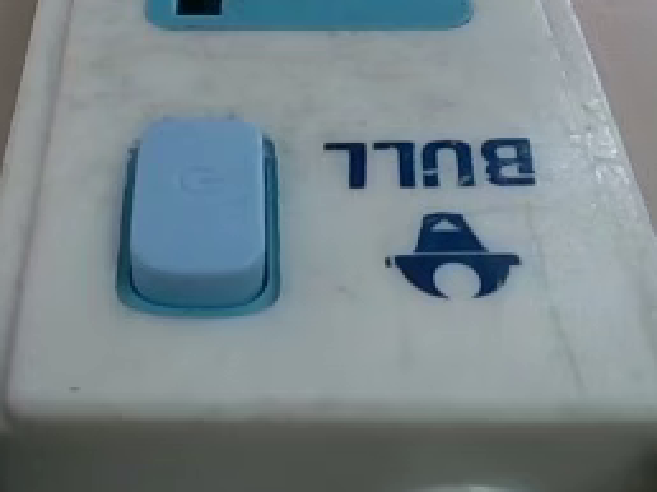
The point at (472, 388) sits 76 millimetres from the camera.
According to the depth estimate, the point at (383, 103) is 94 millimetres from the camera.
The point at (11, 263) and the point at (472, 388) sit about 37 millimetres from each other.
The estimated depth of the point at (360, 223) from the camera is 85 millimetres.
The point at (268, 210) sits 83 millimetres from the camera.
